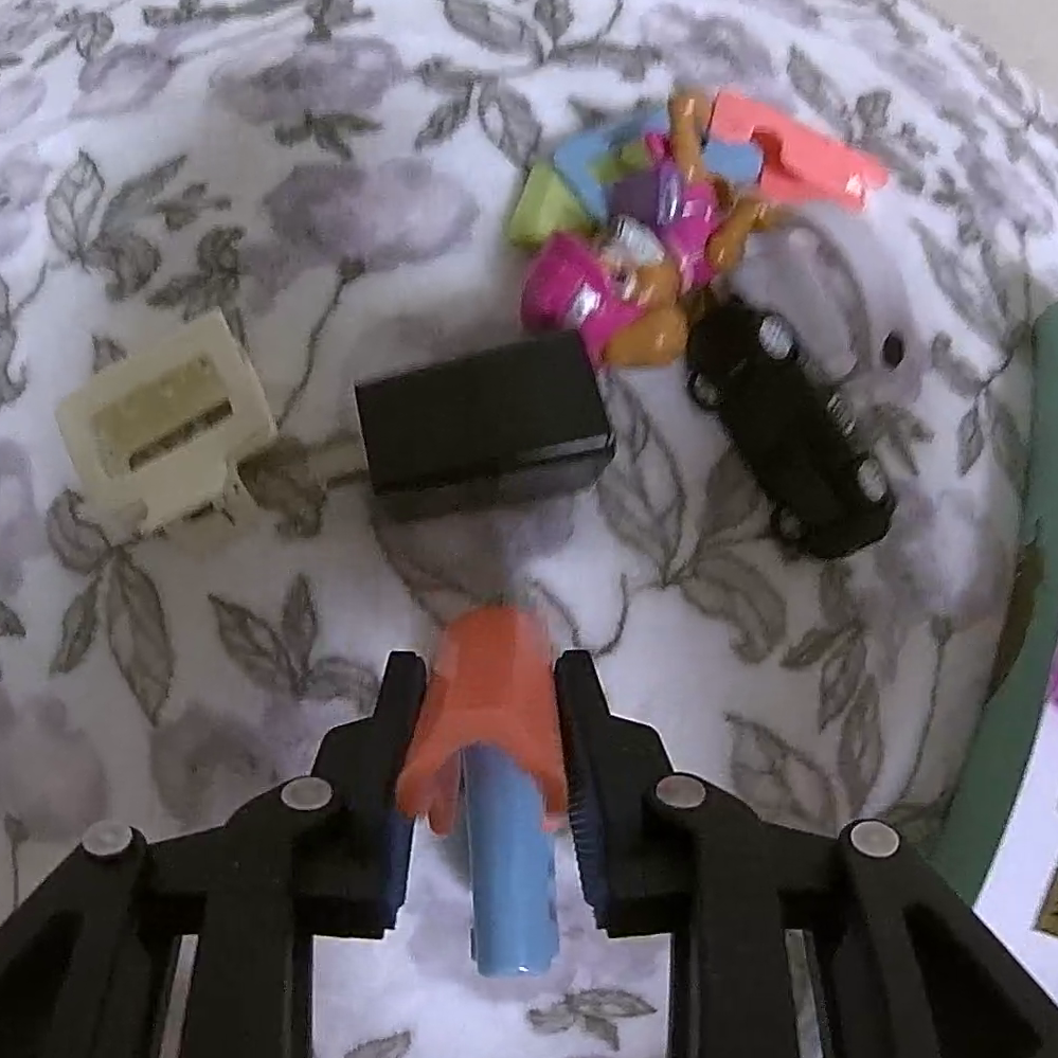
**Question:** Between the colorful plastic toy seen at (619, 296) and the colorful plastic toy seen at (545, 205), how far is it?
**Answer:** 4.9cm.

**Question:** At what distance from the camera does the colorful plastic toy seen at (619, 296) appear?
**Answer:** 14.3cm.

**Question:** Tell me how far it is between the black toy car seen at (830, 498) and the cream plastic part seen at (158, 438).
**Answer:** 17.2cm.

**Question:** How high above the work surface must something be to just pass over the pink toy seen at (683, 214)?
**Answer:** 4.1cm.

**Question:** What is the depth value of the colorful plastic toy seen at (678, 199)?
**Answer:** 14.3cm.

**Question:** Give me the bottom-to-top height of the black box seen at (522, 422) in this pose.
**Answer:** 3.9cm.

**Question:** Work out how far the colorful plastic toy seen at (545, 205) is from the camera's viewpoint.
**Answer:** 17.2cm.

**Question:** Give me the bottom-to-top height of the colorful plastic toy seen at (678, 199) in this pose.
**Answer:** 4.1cm.

